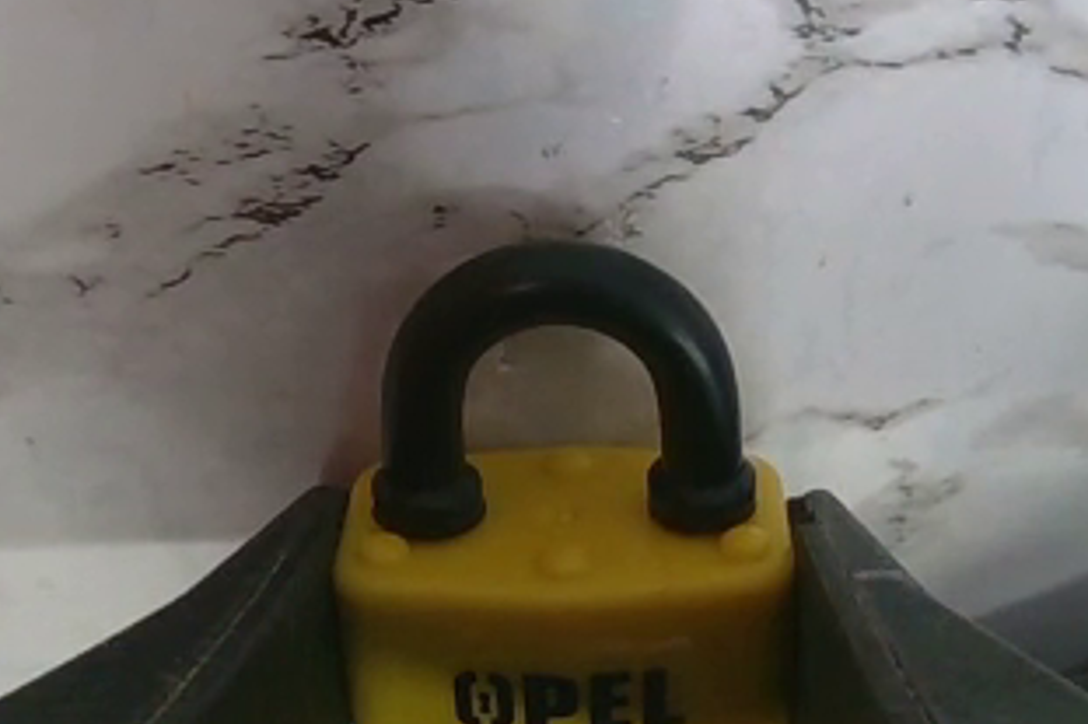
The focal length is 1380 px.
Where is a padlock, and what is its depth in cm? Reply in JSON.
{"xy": [564, 617], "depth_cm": 12.5}
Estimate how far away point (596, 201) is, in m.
0.132
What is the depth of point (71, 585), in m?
0.149
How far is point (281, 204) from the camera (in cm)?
12.5
